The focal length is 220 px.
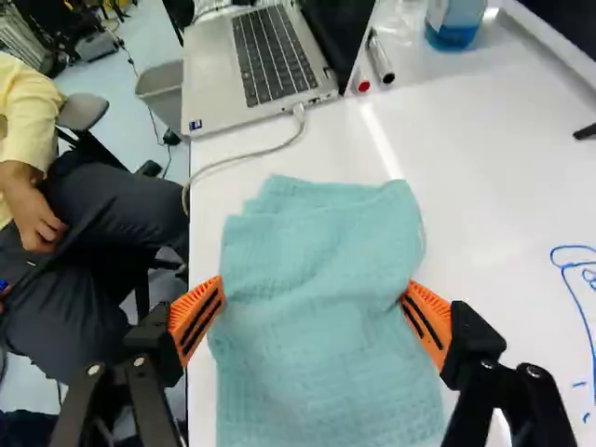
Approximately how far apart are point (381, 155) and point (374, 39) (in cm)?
21.3

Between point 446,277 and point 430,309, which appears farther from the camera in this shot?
point 446,277

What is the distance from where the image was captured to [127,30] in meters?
2.291

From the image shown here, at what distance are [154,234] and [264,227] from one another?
1.318ft

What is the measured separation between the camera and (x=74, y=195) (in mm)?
487

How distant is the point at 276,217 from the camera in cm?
22.2

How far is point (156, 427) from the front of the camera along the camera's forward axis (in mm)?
79

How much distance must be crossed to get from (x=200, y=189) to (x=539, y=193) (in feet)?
1.202

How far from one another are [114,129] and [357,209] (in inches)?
83.66

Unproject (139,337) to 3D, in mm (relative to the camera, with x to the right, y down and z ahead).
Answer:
(-80, 51, 106)

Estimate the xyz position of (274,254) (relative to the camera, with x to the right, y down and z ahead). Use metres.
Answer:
(-0.030, 0.021, 0.202)

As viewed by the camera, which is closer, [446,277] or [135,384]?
[135,384]

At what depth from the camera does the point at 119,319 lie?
0.497 metres

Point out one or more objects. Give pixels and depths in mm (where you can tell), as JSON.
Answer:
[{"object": "laptop", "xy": [257, 60], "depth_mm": 356}, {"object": "towel", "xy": [317, 251], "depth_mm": 194}, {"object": "white cable", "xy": [243, 158]}]

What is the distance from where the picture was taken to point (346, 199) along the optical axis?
22.5 centimetres

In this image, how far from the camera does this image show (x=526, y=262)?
191mm

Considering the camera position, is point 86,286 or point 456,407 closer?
point 456,407

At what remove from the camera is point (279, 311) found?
171 mm
